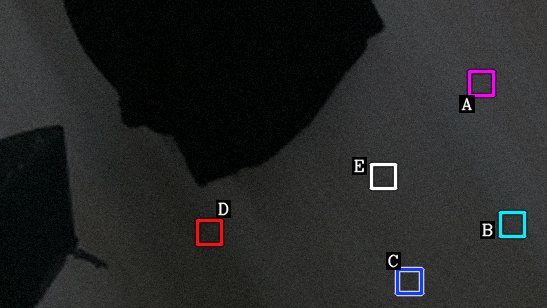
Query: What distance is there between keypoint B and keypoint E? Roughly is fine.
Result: 0.05 m.
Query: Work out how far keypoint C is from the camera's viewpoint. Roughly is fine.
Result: 0.18 m.
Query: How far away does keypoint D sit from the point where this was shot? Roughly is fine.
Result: 0.16 m.
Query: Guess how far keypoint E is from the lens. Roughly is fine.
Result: 0.18 m.
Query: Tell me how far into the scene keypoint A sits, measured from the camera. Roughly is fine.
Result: 0.18 m.
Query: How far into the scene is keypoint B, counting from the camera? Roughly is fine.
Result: 0.19 m.
